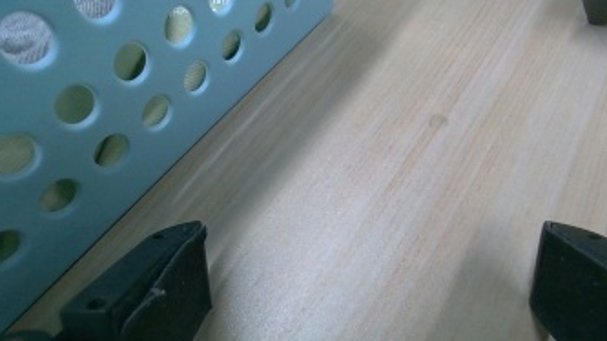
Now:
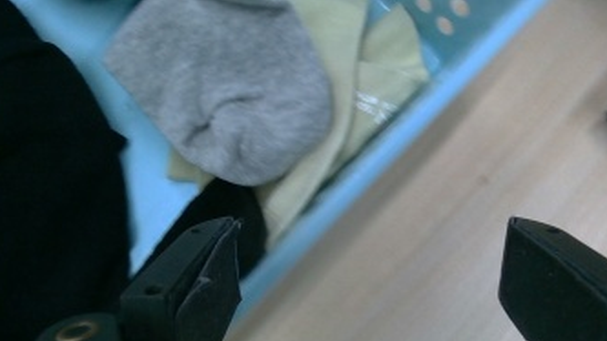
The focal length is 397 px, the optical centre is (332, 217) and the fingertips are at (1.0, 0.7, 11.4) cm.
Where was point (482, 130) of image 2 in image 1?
[412, 64]
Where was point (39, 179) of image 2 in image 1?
out of view
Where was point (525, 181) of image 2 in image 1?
[508, 109]
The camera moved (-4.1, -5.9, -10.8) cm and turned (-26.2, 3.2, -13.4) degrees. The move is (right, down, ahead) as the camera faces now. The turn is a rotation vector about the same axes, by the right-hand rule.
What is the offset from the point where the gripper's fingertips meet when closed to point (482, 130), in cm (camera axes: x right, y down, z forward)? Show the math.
Same point in image 1: (412, 64)
Lens distortion: small
Corrected for the turn = (412, 64) rotated by (26.2, -3.2, 13.4) degrees = (483, -172)
Disparity in y = -172 − 130 = -302 px
Pixels from centre = -172 − 217 = -389 px
Depth = (focal length × move down − pixels from centre × move ahead) ÷ disparity = (397 × (-5.9) − (-389) × (-10.8)) ÷ (-302) = (-2342.3 − 4201.2) ÷ (-302) = -6543.5 ÷ (-302) = 21.7 cm
Right of the camera = (x − centre x) × depth ÷ focal length = (482 − 332) × 21.7 ÷ 397 = 8.2 cm
Down from the camera = (y − centre y) × depth ÷ focal length = (130 − 217) × 21.7 ÷ 397 = -4.8 cm
From the fingertips = (right, down, depth) − fingertips = (8.2, -4.8, 21.7) − (1.0, 0.7, 11.4) = (7.2, -5.5, 10.3) cm
Would closing now pinch that exact spot? no
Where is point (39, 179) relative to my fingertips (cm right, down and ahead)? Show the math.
Same point in image 1: out of view, so can't triangulate
Estimated depth ≈ 17.6 cm
Right of the camera = (x − centre x) × depth ÷ focal length = (39 − 332) × 17.6 ÷ 397 = -13.0 cm
Down from the camera = (y − centre y) × depth ÷ focal length = (179 − 217) × 17.6 ÷ 397 = -1.7 cm
From the fingertips = (right, down, depth) − fingertips = (-13.0, -1.7, 17.6) − (1.0, 0.7, 11.4) = (-14.0, -2.4, 6.2) cm
Would closing now pinch that exact spot? no
